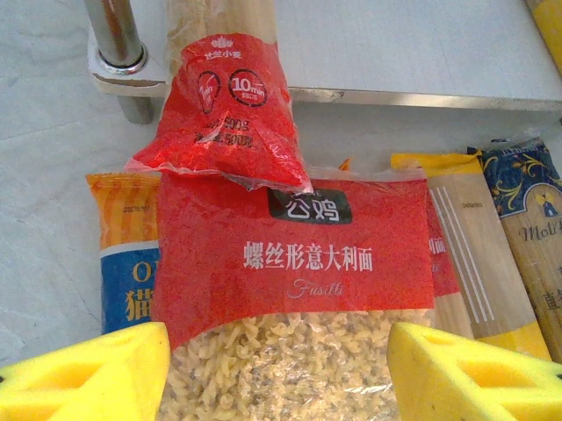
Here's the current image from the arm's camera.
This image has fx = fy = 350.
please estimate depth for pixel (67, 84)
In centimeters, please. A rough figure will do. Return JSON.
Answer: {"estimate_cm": 27}
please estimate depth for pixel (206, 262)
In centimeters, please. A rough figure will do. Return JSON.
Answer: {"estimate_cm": 17}
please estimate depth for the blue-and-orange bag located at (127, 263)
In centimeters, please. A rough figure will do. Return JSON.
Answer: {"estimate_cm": 20}
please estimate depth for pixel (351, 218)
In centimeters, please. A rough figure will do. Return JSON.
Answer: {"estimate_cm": 19}
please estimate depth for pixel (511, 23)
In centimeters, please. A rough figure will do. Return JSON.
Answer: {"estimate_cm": 31}
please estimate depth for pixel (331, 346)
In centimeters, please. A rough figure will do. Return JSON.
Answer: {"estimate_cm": 18}
